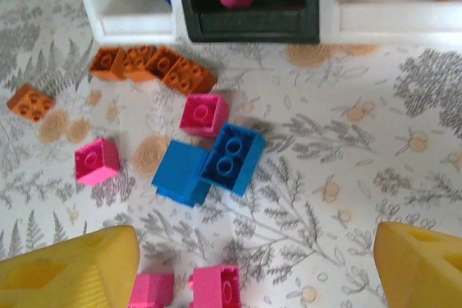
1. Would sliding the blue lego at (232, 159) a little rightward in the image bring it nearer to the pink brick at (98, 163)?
no
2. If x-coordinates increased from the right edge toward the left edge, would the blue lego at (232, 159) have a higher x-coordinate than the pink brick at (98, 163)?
no
